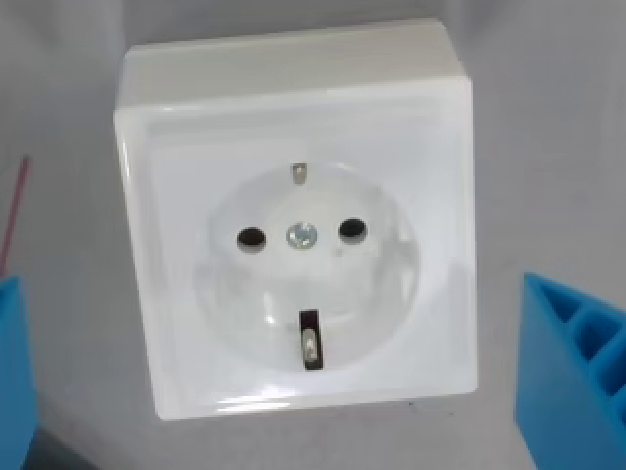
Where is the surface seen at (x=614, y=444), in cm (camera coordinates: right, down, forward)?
(2.9, 2.0, 12.1)

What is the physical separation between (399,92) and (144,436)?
0.385 feet

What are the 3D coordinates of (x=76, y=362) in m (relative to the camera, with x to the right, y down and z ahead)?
(-0.053, 0.029, 0.277)

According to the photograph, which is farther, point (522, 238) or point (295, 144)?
point (522, 238)

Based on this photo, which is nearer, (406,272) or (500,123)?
(406,272)

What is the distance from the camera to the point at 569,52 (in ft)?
0.841

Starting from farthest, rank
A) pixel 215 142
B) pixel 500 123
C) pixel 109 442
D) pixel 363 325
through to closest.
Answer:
pixel 109 442, pixel 500 123, pixel 363 325, pixel 215 142

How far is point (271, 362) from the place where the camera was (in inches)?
8.91

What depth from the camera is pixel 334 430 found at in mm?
287

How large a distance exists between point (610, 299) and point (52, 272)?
124mm

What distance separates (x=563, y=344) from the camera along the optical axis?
0.134 m

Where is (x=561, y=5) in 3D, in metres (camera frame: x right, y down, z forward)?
(0.049, -0.046, 0.252)

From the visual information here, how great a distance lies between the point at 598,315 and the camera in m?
0.135

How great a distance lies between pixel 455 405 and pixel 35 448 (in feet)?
0.322

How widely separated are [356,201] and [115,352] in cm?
8.1

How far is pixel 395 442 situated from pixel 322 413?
0.019 metres

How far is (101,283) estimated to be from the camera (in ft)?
0.885

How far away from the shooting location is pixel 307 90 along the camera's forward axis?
0.210m

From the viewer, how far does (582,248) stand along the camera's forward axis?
273 millimetres

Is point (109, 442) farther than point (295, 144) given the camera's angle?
Yes

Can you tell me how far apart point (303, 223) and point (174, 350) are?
0.034 meters

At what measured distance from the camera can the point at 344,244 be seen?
233 mm

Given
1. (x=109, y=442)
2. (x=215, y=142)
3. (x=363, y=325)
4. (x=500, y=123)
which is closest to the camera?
(x=215, y=142)
